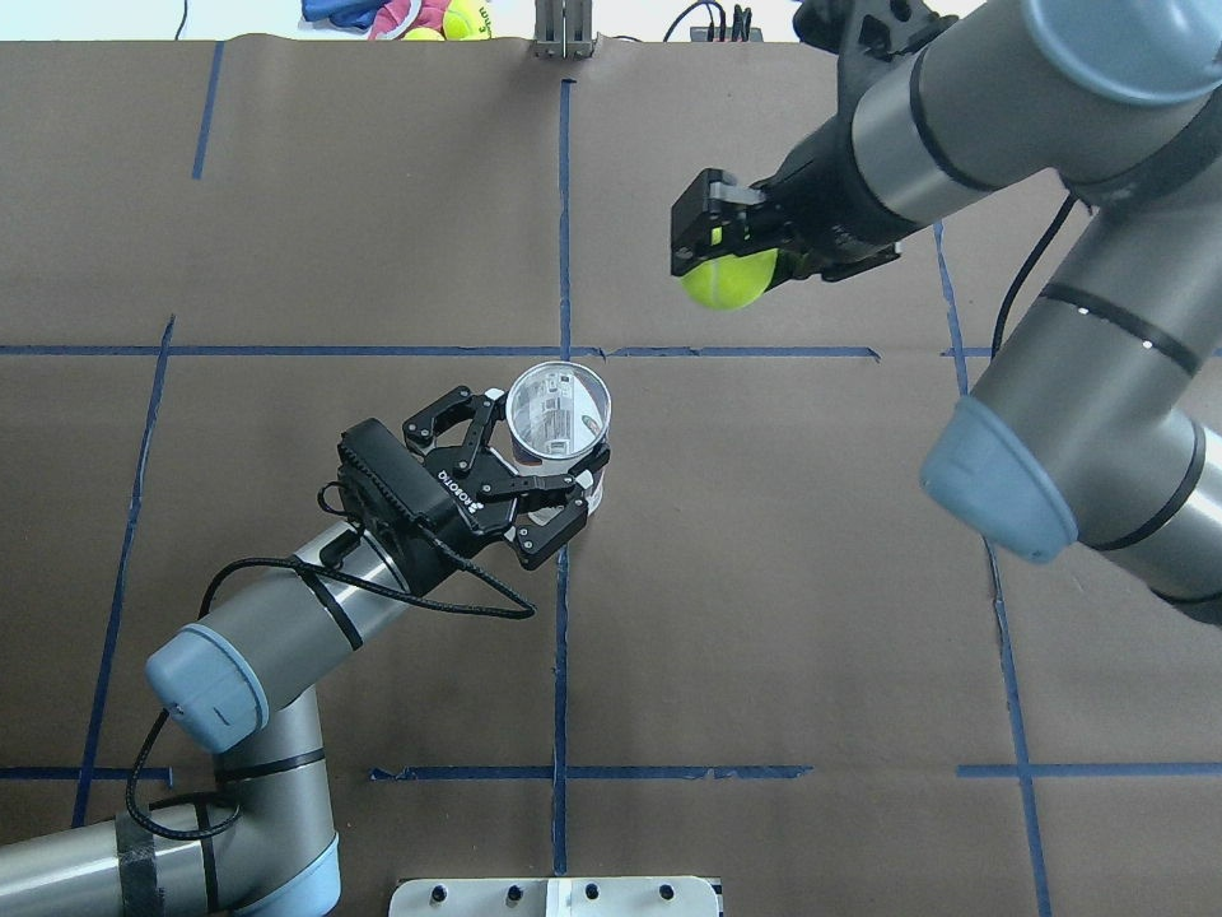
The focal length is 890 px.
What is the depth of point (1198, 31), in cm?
31.0
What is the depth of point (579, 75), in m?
1.021
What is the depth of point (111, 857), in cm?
55.9
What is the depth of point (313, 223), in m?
0.946
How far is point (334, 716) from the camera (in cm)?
76.7
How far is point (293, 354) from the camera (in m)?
0.896
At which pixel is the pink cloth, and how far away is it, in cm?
(432, 13), 115.4 cm
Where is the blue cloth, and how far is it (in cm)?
(346, 15), 117.9 cm
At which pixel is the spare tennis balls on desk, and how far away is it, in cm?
(463, 19), 111.0 cm
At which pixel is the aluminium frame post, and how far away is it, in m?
(561, 27), 0.991 m
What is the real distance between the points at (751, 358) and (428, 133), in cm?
43.8
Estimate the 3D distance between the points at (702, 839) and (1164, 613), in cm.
46.8
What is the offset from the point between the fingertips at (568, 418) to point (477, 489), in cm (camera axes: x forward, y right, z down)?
-5.0, -6.2, 5.2
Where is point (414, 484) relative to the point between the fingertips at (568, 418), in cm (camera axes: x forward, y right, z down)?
-14.6, -8.8, 4.5
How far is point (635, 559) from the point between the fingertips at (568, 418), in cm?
20.4
